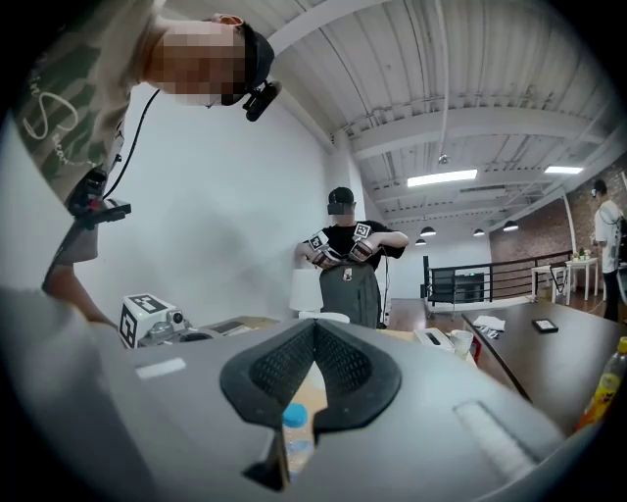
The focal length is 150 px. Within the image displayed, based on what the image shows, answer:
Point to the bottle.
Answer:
(295, 430)

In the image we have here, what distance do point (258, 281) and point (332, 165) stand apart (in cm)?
166.3

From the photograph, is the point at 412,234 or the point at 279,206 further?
the point at 412,234

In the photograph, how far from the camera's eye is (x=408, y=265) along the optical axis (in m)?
4.746

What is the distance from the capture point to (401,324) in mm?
2413

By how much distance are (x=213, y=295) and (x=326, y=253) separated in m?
0.565

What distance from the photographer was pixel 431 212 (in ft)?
13.374

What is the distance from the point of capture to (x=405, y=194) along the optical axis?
325.5 cm

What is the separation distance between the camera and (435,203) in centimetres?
388.5

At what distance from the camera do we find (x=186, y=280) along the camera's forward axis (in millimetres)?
482

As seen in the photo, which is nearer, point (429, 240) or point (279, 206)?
point (279, 206)

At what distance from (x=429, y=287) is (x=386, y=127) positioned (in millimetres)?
3231

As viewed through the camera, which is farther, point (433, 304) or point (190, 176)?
point (433, 304)

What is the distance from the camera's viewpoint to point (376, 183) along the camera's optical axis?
3302mm

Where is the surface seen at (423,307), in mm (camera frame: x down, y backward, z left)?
(1601, -3305, -2898)

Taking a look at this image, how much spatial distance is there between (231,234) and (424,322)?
3.391 meters

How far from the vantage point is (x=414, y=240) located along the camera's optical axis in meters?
4.727

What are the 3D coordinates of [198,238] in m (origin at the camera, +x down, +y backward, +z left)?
(-0.039, -0.541, 0.507)
